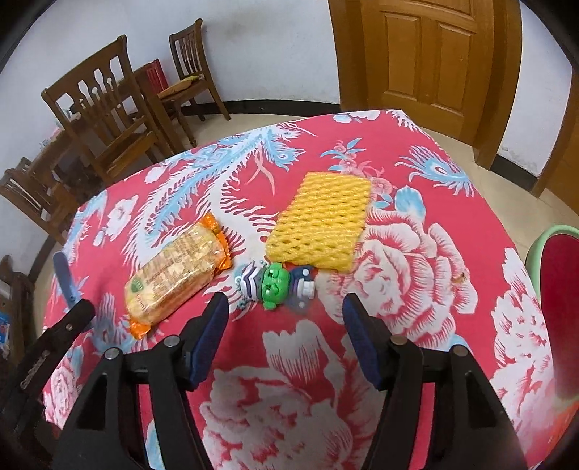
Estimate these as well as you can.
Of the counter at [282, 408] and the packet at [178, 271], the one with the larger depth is the packet.
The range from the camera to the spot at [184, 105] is 163 centimeters.
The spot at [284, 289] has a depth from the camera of 12 centimeters.
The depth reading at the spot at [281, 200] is 19 centimeters.
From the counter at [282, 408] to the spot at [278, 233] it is 11 centimeters.
